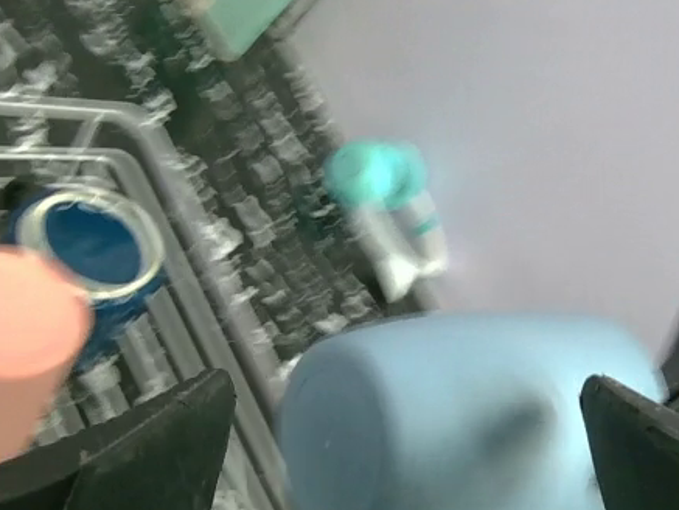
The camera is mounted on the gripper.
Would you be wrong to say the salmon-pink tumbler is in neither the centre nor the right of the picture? no
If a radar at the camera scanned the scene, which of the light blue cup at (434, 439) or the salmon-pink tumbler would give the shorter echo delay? the light blue cup
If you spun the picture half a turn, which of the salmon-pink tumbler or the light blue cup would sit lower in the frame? the salmon-pink tumbler
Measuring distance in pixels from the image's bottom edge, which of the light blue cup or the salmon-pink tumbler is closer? the light blue cup
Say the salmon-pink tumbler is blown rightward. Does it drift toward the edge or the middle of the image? the middle
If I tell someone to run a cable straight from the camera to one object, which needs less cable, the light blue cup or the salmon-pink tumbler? the light blue cup
